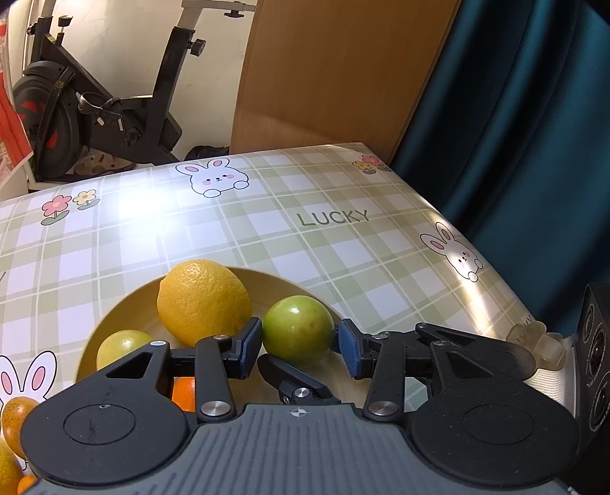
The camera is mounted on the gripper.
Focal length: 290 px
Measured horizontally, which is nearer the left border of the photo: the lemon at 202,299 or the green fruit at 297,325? the lemon
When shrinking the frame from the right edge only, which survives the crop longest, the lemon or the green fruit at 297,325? the lemon
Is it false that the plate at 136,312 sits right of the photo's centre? yes
